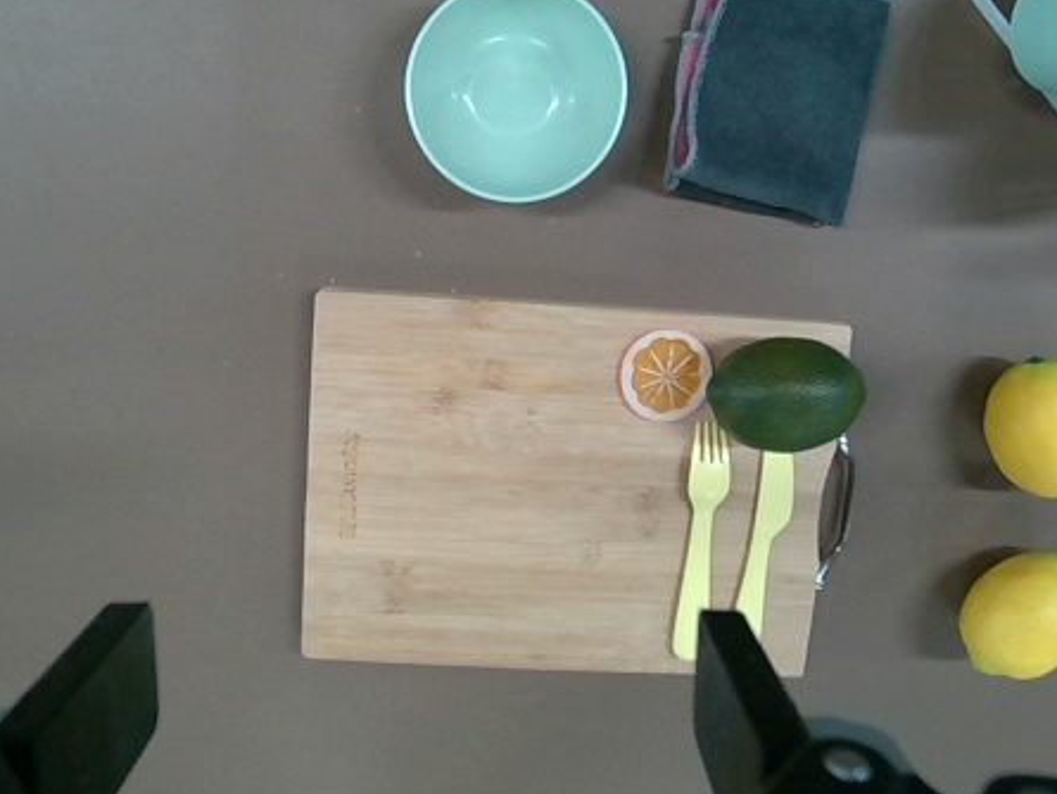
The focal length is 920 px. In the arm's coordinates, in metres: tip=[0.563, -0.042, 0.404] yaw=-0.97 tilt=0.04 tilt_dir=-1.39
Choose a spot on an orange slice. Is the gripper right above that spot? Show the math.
Orange slice: at (666, 364)
Spot straight below the gripper: (447, 309)
Error right in the image ≈ 0.133 m
Error up in the image ≈ -0.036 m
Image right, in the arm's axes = (cos(yaw), sin(yaw)) = (cos(-0.97), sin(-0.97)) = (0.565, -0.825)
Image up, in the arm's axes = (-sin(yaw), cos(yaw)) = (0.825, 0.565)
Move = error right × image right + error up × image up = 0.133 × (0.565, -0.825) + (-0.036) × (0.825, 0.565) = (0.045, -0.130) m
Target = tip + move = (0.563, -0.042) + (0.045, -0.130) = (0.608, -0.172) m
Distance to move = √(0.045² + (-0.130)²) = 0.138 m
Lined up (within 0.02 m)? 0.138 ≥ 0.02, so no
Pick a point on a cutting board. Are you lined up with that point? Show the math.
Cutting board: at (497, 517)
Spot straight below the gripper: (447, 309)
Error right in the image ≈ 0.029 m
Error up in the image ≈ -0.133 m
Image right, in the arm's axes = (cos(yaw), sin(yaw)) = (cos(-0.97), sin(-0.97)) = (0.565, -0.825)
Image up, in the arm's axes = (-sin(yaw), cos(yaw)) = (0.825, 0.565)
Move = error right × image right + error up × image up = 0.029 × (0.565, -0.825) + (-0.133) × (0.825, 0.565) = (-0.093, -0.099) m
Target = tip + move = (0.563, -0.042) + (-0.093, -0.099) = (0.470, -0.141) m
Distance to move = √((-0.093)² + (-0.099)²) = 0.136 m
Lined up (within 0.02 m)? 0.136 ≥ 0.02, so no
